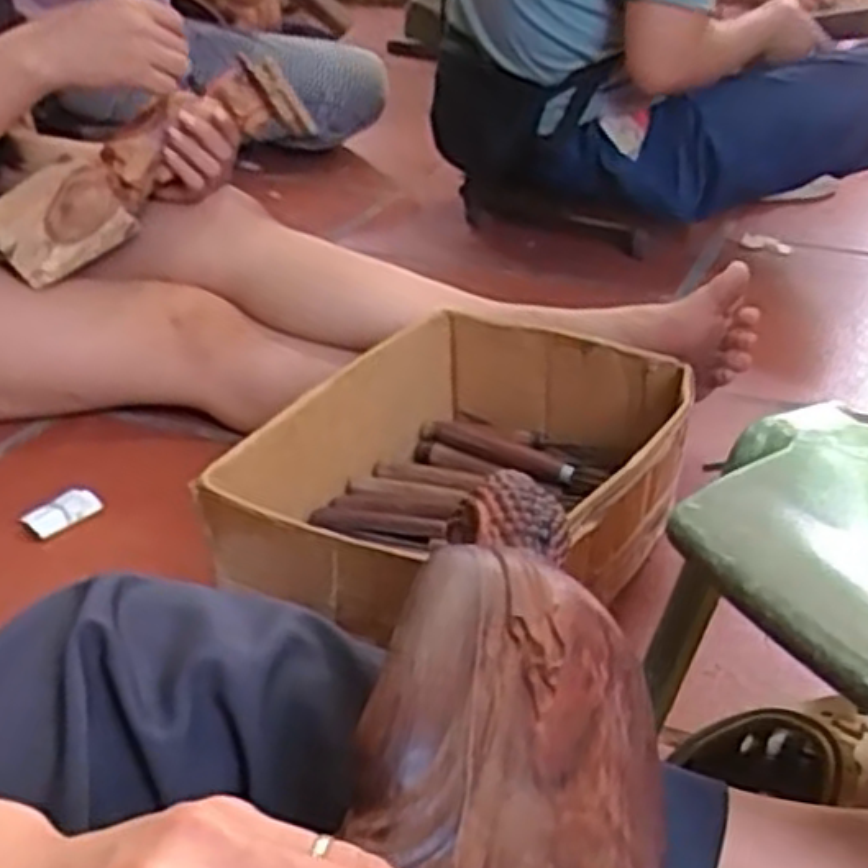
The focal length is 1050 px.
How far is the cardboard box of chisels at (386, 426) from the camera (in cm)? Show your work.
Endpoints: (194, 498), (692, 410)
True span ≈ 36.9 cm
Apparent span = sqrt((692 - 194)^2 + (498 - 410)^2) = 506 px
Distance from the camera = focal length * true span / apparent span = 1050 * 36.9 / 506 = 76.6 cm
